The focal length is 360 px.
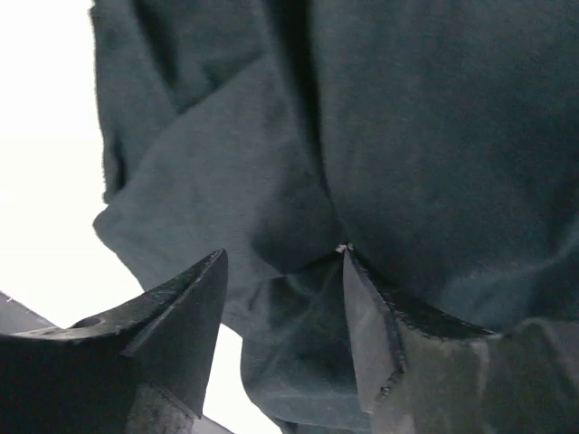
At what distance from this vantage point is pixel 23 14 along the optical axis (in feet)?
0.538

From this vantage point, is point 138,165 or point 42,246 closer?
point 138,165

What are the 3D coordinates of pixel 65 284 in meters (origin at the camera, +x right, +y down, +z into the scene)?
(-0.180, 0.054, 0.275)

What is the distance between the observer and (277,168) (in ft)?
0.454

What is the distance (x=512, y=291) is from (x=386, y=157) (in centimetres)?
6.4

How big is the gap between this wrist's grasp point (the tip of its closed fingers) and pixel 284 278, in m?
0.030

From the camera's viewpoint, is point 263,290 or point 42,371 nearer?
point 42,371

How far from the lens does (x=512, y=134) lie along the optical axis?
0.101m

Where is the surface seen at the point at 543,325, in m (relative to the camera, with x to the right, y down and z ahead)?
(0.023, 0.010, 0.033)

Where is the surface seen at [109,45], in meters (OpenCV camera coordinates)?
(-0.082, -0.074, 0.154)

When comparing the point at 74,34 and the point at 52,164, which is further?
the point at 52,164

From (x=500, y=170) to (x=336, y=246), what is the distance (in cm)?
6.7

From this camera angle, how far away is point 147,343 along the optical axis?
71mm

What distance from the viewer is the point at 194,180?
0.529ft

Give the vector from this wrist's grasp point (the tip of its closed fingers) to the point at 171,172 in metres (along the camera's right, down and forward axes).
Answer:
(-0.053, -0.038, 0.016)

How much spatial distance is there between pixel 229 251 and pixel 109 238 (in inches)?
3.46

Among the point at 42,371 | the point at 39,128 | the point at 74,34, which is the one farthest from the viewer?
the point at 39,128

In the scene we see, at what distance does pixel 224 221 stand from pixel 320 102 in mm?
75

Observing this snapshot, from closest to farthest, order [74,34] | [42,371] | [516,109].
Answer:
[42,371] → [516,109] → [74,34]

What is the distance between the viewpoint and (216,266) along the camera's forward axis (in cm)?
12.9

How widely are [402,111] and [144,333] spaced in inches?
3.58

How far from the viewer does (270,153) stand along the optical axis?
0.446 feet

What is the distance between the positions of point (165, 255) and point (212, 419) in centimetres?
19.8

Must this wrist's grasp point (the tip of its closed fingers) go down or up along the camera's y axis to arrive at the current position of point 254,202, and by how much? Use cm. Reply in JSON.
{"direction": "up", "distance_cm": 2.4}

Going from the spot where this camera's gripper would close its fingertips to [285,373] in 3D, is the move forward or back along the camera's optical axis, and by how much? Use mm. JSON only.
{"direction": "forward", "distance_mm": 24}

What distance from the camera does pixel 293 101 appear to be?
0.116 m

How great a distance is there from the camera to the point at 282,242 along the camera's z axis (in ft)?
0.515
